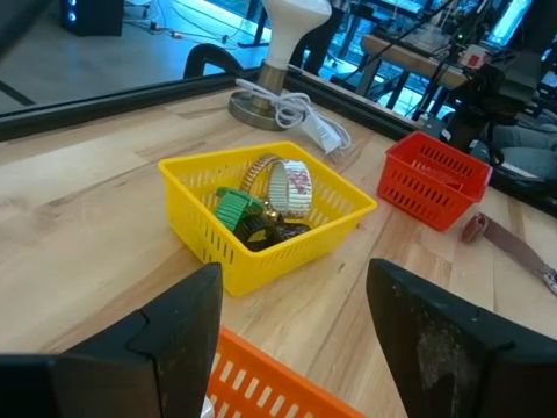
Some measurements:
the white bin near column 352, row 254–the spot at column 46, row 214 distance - not visible
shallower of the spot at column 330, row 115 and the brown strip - the brown strip
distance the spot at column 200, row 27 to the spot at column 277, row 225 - 472.0 centimeters
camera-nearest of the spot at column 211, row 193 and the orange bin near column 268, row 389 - the orange bin near column 268, row 389
